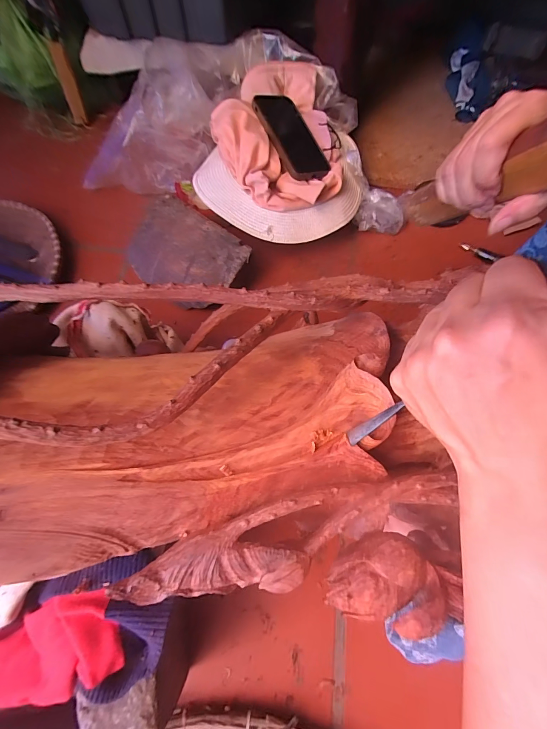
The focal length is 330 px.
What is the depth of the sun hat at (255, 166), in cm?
56.8
